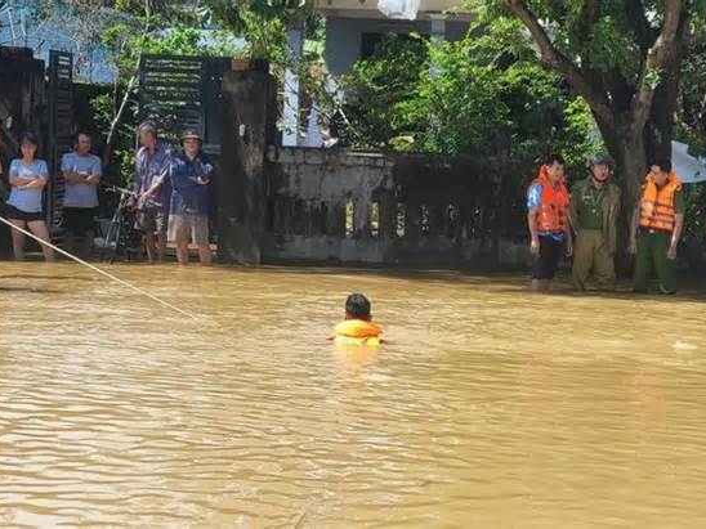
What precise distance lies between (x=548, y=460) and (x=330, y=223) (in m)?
12.5

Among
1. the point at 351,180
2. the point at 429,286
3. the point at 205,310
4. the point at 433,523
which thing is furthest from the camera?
the point at 351,180

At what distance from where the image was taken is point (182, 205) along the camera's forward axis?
17661 millimetres

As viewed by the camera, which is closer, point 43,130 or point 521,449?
point 521,449

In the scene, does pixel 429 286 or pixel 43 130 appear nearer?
pixel 429 286

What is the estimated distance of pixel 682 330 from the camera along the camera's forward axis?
39.5ft

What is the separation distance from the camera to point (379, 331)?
33.4ft

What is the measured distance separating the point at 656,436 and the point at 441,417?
104cm

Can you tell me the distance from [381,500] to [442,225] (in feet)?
44.0

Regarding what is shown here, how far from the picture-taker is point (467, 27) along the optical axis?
83.1 ft

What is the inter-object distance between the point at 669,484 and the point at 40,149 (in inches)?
574

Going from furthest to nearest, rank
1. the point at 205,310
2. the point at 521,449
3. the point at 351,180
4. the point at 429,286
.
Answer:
the point at 351,180 → the point at 429,286 → the point at 205,310 → the point at 521,449

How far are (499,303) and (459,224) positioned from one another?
5.08 metres

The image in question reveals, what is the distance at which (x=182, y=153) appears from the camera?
18.1m

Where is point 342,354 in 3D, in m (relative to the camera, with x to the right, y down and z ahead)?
(-0.07, 0.57, 9.72)

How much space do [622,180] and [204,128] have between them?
5.24 metres

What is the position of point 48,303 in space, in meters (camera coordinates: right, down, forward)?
(-2.49, 0.32, 12.52)

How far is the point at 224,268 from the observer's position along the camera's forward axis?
691 inches

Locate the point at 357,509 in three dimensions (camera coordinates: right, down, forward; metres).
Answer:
(0.02, 0.88, 5.49)

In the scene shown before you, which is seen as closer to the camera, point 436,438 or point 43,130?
point 436,438

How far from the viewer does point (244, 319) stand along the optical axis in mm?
11691

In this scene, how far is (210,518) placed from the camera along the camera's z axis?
5294mm

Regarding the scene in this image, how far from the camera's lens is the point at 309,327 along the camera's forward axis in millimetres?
11272
